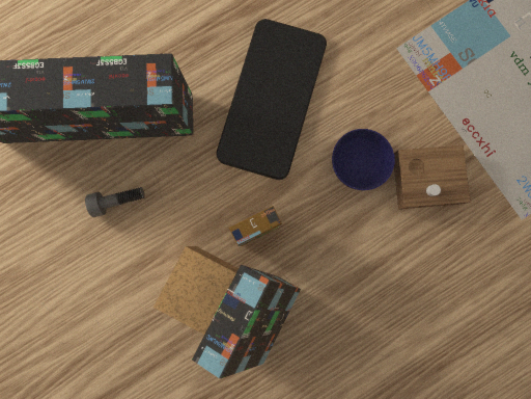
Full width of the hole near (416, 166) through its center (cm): 1.5 centimeters
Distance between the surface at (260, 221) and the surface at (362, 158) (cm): 13.5 centimeters
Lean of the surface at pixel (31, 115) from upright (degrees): 1°
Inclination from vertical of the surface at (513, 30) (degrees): 90°
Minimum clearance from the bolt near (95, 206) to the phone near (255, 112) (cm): 7.8 centimeters
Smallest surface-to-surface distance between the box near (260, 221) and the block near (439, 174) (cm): 11.8 centimeters
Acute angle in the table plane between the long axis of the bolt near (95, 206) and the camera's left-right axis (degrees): 15°
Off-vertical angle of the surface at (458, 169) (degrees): 90°
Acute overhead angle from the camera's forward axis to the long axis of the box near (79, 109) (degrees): 90°
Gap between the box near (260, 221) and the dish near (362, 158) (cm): 6.9 centimeters
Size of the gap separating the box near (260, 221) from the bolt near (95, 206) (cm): 9.2 centimeters
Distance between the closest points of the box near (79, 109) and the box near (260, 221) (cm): 10.3 centimeters
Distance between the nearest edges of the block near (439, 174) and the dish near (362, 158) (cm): 0.5 centimeters
